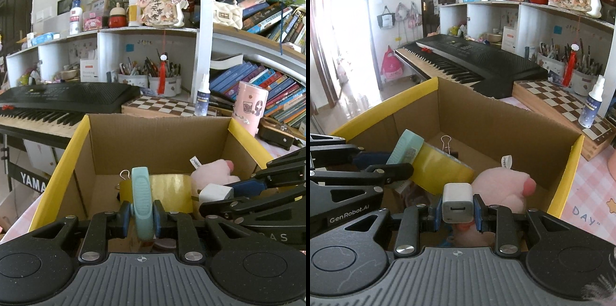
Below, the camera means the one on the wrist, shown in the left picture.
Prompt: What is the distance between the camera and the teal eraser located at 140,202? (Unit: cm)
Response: 13.0 cm

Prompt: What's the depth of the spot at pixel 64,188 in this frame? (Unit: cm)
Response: 14.0 cm

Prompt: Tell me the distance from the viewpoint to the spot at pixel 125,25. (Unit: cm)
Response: 53.0 cm

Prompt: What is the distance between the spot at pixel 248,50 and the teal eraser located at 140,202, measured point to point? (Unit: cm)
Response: 74.1 cm

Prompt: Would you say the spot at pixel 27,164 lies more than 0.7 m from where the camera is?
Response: yes

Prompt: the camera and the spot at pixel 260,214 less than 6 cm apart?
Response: no

